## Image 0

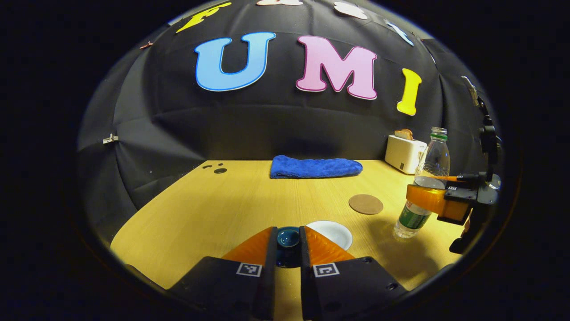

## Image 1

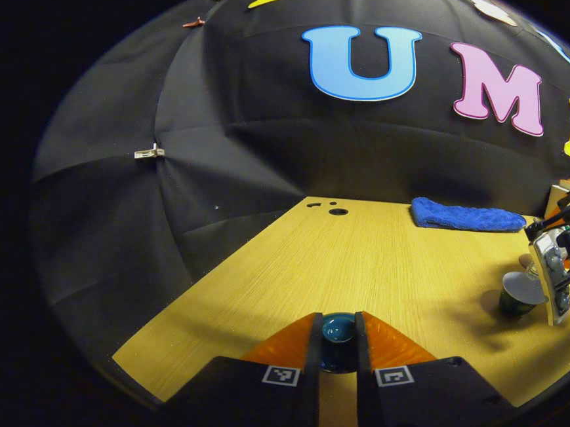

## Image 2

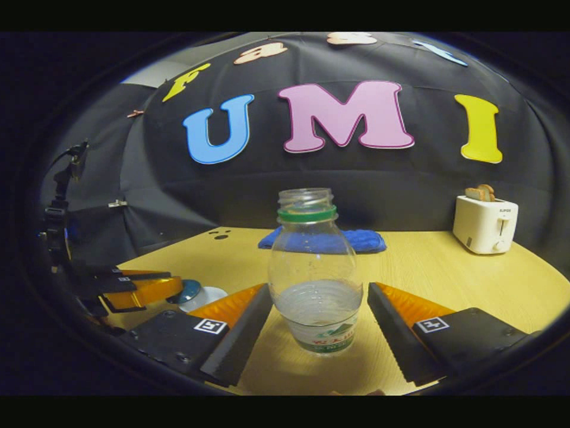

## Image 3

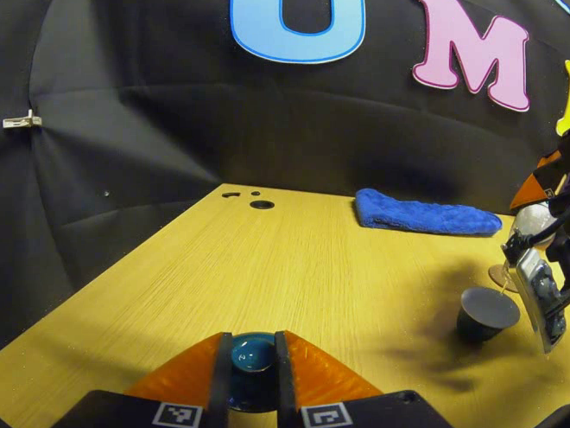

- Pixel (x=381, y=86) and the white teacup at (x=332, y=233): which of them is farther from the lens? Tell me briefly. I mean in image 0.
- The more distant is pixel (x=381, y=86).
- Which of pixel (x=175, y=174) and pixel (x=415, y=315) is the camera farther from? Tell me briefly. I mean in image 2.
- Pixel (x=175, y=174) is farther.
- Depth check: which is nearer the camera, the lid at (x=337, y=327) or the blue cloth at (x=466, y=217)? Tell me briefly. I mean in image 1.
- The lid is closest.
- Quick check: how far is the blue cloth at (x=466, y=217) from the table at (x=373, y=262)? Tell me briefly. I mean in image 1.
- Roughly 398 millimetres.
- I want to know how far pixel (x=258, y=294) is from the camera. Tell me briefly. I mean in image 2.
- Somewhere near 125 millimetres.
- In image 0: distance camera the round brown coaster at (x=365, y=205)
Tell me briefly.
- Depth: 322 millimetres.
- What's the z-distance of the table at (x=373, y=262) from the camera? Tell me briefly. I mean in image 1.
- 341 millimetres.
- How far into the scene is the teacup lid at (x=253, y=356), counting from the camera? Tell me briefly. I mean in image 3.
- Around 121 millimetres.
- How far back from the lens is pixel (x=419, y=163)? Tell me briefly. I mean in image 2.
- I'd say 394 millimetres.
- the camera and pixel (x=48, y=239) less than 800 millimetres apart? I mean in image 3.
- Yes
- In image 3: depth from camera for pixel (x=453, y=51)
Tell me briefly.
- It's roughly 455 millimetres from the lens.
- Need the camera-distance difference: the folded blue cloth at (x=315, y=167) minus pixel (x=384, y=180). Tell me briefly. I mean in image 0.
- Roughly 137 millimetres farther from the camera.
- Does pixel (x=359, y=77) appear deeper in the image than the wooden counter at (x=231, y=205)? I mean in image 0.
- Yes
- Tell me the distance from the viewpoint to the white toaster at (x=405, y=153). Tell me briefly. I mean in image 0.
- Approximately 484 millimetres.
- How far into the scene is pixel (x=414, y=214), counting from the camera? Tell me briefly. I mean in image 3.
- 621 millimetres, roughly.
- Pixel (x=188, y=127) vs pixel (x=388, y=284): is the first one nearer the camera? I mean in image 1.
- No
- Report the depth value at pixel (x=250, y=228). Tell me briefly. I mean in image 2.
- Estimated at 698 millimetres.
